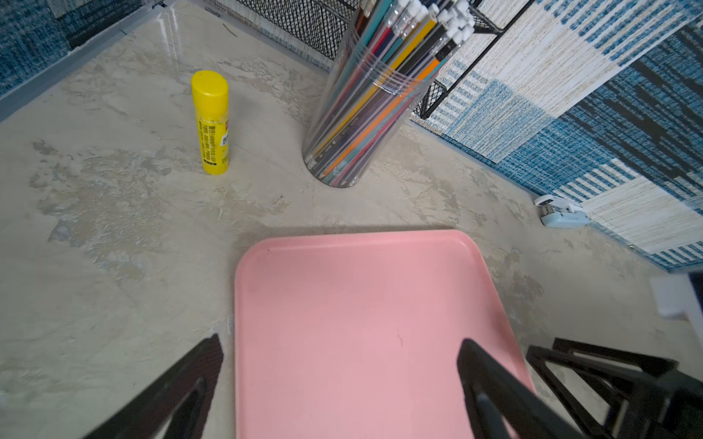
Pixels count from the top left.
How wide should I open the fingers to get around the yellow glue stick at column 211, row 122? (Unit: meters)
Approx. 0.024 m.
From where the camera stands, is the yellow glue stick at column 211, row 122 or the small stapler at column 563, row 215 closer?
The yellow glue stick.
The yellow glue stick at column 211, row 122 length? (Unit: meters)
Approx. 0.093 m.
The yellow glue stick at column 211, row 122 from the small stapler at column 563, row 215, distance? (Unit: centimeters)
Approx. 54.8 cm.
